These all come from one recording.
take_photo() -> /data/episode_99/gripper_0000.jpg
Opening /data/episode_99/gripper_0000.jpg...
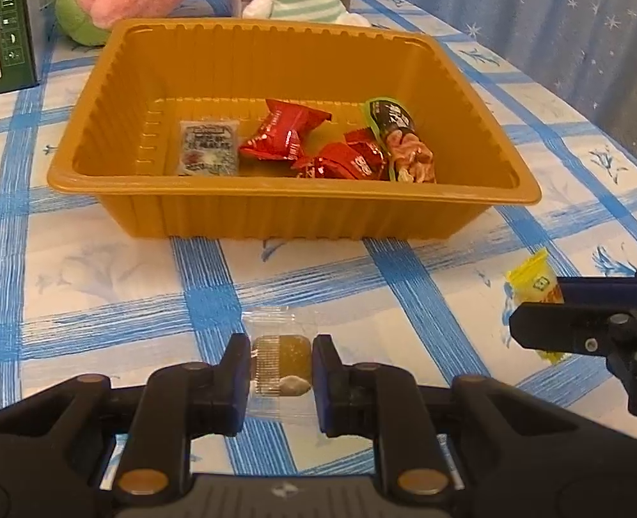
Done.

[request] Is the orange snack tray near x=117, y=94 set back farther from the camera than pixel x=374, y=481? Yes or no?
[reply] yes
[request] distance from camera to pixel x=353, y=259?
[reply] approx. 290 mm
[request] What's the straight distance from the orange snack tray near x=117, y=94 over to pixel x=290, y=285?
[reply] approx. 177 mm
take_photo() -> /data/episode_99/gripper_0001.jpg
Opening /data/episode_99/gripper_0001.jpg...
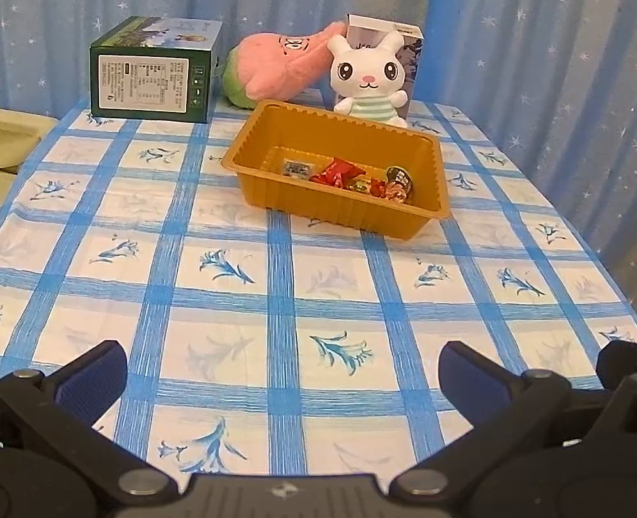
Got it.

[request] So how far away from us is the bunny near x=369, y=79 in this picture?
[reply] approx. 727 mm
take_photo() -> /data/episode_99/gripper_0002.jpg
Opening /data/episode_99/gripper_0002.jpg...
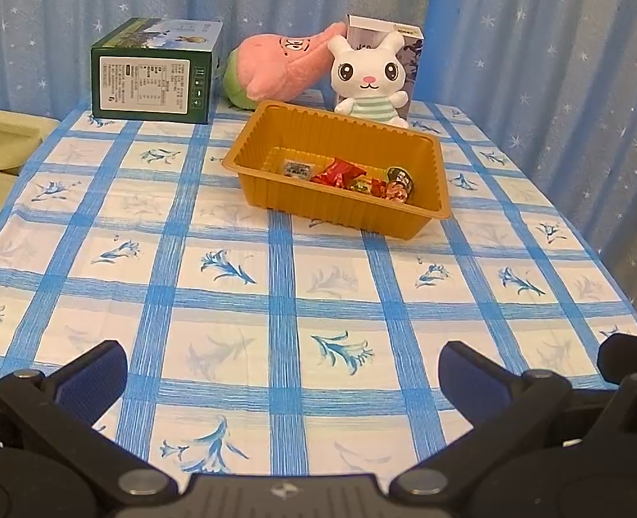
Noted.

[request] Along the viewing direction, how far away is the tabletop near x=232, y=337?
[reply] approx. 431 mm
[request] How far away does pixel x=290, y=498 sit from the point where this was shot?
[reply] approx. 59 mm
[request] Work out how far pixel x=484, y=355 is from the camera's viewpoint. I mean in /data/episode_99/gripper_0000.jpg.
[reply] approx. 254 mm
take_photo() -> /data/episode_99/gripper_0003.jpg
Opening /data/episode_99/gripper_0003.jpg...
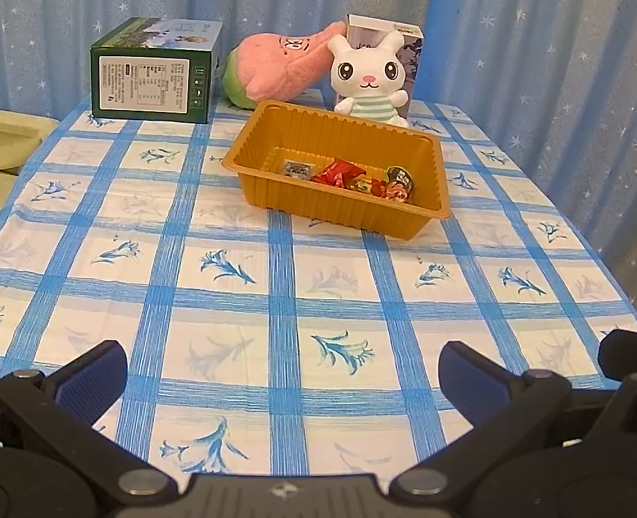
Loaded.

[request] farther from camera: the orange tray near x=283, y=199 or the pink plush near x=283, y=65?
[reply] the pink plush
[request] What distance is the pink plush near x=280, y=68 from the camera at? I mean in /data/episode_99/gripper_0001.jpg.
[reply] approx. 772 mm
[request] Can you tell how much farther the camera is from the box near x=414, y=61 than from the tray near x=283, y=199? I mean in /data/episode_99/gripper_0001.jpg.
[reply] approx. 212 mm
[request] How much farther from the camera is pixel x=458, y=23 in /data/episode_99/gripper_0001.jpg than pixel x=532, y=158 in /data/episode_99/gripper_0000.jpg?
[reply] 542 mm
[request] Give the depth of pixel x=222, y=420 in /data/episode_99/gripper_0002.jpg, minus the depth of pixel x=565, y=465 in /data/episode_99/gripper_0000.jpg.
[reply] 299 mm
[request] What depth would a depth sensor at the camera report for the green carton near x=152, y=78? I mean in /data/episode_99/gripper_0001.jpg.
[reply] approx. 695 mm
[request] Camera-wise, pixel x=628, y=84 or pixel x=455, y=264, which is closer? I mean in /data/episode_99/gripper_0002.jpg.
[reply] pixel x=455, y=264
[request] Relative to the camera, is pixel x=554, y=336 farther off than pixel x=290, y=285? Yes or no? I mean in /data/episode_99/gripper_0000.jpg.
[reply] no
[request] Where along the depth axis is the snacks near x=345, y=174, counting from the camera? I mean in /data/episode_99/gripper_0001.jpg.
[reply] approx. 637 mm
